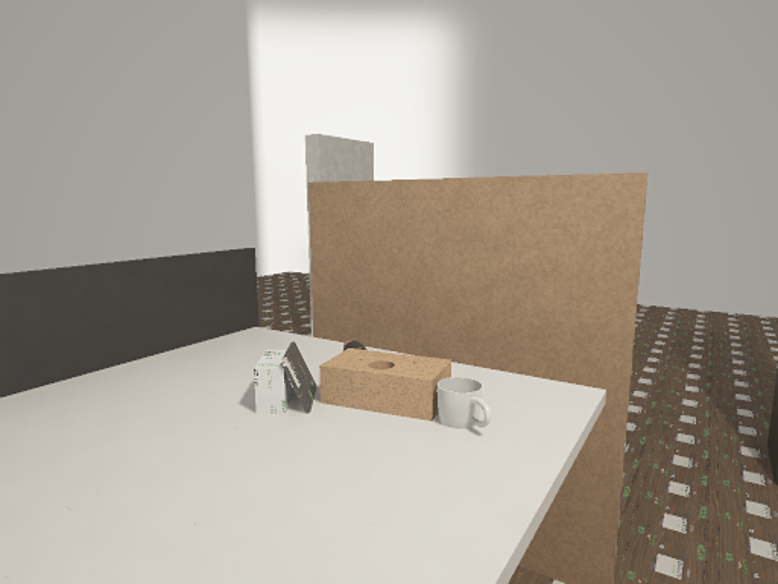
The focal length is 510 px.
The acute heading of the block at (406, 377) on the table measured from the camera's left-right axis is 22°.
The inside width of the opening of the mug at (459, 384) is 7 cm.
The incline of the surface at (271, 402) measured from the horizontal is 90°.
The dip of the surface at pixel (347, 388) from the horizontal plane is 90°.
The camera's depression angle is 10°.
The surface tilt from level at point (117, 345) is 90°.
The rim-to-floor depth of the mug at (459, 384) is 5 cm.
